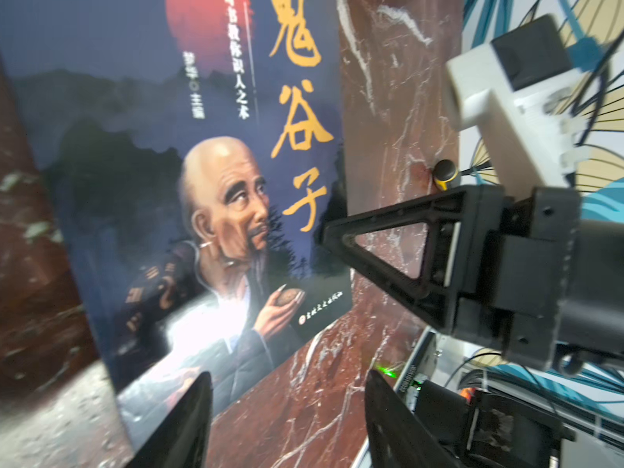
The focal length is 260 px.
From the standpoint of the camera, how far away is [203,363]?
4.73 inches

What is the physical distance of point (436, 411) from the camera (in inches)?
13.51

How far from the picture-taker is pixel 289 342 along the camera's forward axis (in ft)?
0.535

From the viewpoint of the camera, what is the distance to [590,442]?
0.279 meters

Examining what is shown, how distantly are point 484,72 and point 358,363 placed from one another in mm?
239

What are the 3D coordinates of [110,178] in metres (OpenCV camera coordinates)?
(-0.067, -0.017, 0.081)

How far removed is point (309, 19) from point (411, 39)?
18.5 centimetres

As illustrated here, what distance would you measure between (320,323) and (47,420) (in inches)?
5.62

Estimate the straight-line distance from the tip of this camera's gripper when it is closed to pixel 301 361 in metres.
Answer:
0.106

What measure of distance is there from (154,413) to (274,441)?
10.4 centimetres

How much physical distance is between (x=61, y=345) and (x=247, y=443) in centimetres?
12.4

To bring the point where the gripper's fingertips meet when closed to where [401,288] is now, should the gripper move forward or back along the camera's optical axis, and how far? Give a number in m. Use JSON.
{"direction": "forward", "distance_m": 0.045}

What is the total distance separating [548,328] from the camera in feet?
0.347

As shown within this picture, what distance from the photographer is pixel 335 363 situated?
23.2cm

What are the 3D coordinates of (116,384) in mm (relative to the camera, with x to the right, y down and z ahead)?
(-76, 55, 95)

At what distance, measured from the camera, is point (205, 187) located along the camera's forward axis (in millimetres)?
105

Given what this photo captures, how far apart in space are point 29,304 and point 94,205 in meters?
0.036

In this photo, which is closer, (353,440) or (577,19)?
(353,440)

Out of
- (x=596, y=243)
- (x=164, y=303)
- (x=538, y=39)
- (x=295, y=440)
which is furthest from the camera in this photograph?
(x=295, y=440)

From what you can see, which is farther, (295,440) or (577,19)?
(577,19)

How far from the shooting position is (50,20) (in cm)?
6.6

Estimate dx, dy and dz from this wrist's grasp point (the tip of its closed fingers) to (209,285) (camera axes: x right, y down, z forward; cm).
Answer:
(-3.8, -2.8, 1.9)

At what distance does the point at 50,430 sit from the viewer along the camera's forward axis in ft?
0.279

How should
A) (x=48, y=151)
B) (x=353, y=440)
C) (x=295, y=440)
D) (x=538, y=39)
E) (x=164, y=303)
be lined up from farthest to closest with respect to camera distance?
(x=353, y=440), (x=295, y=440), (x=538, y=39), (x=164, y=303), (x=48, y=151)

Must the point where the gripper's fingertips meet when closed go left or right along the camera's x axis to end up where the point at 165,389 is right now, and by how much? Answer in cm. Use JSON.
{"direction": "left", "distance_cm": 5.6}

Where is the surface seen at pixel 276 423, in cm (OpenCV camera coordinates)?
(-2.6, 12.3, 18.0)
